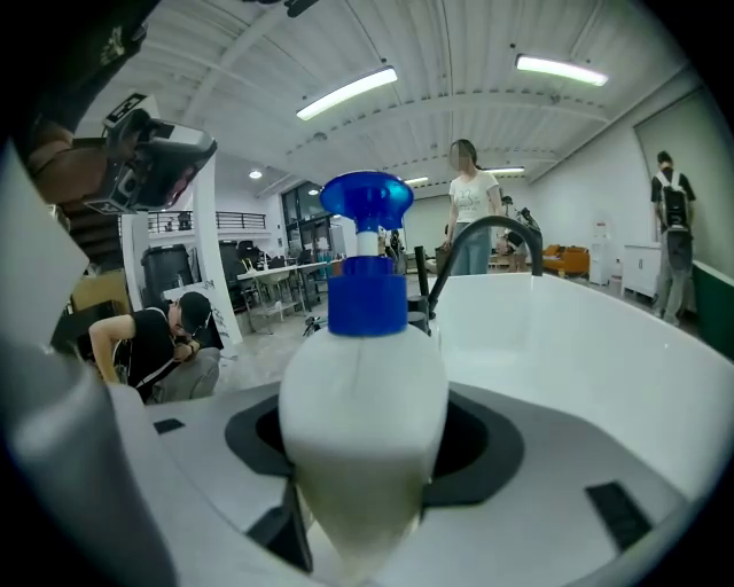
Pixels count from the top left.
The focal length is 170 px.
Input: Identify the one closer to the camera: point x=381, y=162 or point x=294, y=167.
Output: Point x=294, y=167
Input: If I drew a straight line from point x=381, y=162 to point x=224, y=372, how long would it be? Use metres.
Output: 4.54 m
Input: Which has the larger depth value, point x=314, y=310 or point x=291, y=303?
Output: Point x=314, y=310
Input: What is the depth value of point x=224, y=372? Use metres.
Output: 1.21 m
